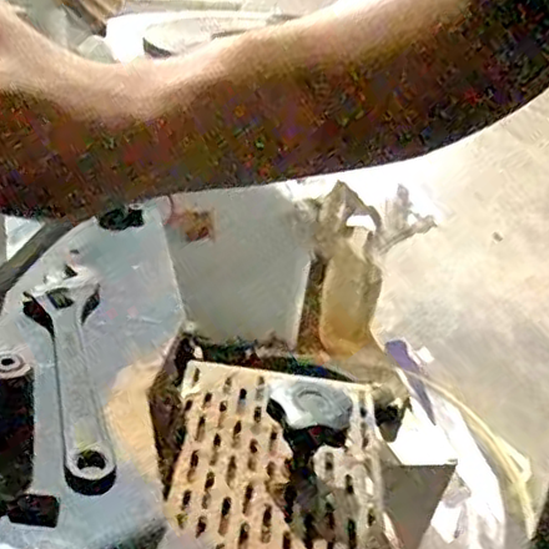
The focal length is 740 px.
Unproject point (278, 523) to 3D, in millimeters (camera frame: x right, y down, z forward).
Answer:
(1, 137, 408)

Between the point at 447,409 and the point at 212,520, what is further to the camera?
the point at 447,409

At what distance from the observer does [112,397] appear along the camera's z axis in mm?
377

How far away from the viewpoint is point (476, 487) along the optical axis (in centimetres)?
98.6

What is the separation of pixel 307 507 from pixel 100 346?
14.9 cm

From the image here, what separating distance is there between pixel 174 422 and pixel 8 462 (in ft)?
0.537

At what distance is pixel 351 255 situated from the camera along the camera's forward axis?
3.305 feet

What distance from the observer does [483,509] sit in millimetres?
982

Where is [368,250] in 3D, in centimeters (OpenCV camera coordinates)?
(11.4, -2.9, 97.1)

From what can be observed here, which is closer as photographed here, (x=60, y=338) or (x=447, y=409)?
(x=60, y=338)

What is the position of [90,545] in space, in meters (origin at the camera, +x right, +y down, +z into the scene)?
(-0.075, 0.112, 0.291)

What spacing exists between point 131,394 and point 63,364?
46 mm

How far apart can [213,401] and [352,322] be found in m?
0.547

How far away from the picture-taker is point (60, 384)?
377mm

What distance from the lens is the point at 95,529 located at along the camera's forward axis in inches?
11.77

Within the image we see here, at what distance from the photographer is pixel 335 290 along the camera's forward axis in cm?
101.8

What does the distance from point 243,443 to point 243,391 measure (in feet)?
0.179

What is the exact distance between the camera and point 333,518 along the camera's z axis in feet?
1.369

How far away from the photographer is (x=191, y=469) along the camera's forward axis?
43.5 centimetres

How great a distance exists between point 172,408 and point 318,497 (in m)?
0.112
